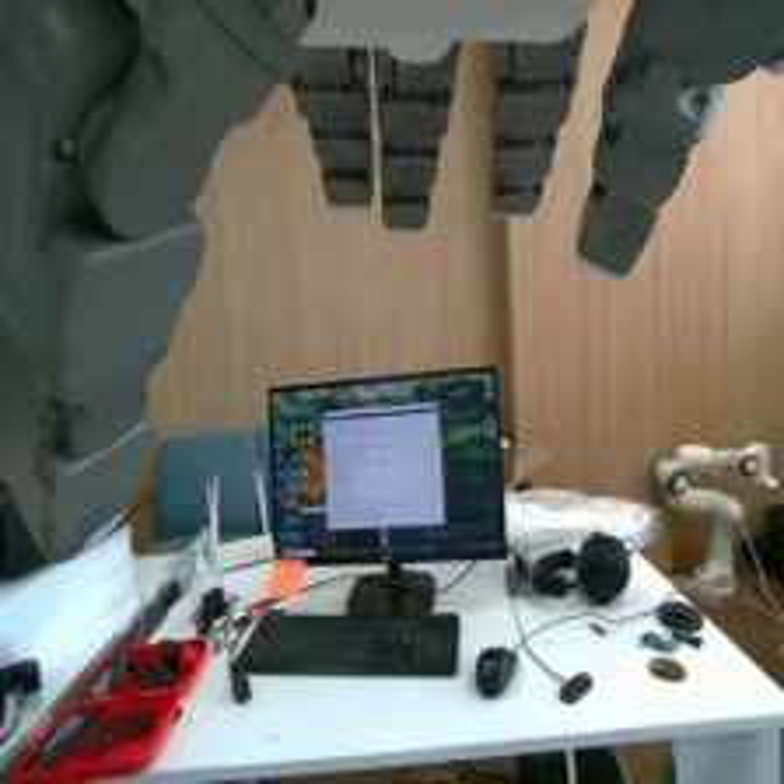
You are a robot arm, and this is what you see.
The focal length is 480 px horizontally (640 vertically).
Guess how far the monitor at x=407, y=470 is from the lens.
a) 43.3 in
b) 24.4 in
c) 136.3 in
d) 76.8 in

a

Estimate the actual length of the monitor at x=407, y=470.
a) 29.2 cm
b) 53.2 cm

b

